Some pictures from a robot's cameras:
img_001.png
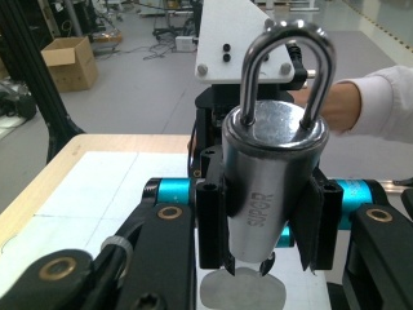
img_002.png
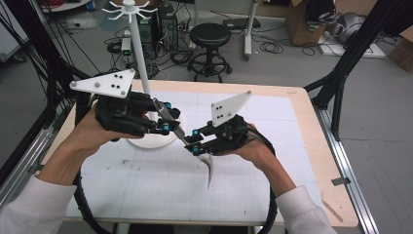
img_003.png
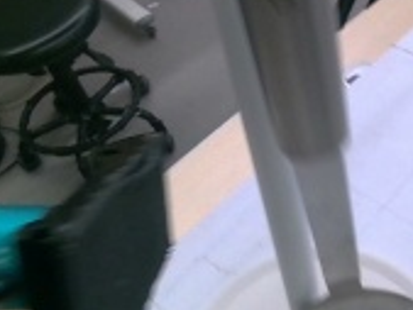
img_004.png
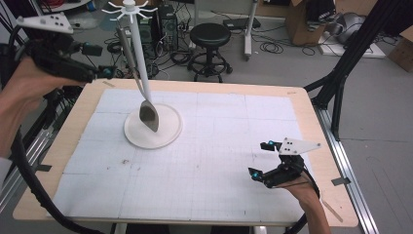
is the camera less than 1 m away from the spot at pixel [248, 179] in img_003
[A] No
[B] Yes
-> [B] Yes
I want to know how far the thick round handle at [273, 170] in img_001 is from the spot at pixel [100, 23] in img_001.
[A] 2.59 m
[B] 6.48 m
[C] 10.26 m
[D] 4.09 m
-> [D] 4.09 m
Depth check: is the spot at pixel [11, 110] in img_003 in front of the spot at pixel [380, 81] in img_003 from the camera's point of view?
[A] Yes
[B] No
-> [B] No
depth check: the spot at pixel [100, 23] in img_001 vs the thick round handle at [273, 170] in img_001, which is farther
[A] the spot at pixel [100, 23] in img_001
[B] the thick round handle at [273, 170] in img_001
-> [A] the spot at pixel [100, 23] in img_001
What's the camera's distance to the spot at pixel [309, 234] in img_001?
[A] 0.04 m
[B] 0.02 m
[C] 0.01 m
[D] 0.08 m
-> [D] 0.08 m
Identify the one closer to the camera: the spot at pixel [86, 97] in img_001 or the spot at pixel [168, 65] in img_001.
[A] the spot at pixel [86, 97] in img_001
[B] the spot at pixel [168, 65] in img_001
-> [A] the spot at pixel [86, 97] in img_001
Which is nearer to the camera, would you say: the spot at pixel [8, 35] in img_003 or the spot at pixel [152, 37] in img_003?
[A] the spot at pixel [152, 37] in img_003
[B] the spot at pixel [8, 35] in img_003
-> [B] the spot at pixel [8, 35] in img_003
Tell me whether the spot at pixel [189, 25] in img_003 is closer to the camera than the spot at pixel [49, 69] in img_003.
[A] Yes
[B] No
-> [B] No
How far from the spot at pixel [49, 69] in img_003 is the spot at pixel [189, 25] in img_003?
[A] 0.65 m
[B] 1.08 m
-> [A] 0.65 m
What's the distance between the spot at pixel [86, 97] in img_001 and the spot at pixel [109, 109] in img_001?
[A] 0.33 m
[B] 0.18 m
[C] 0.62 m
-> [A] 0.33 m
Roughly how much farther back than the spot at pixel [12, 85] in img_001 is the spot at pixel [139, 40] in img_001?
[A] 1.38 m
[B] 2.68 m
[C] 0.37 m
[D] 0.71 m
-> [A] 1.38 m
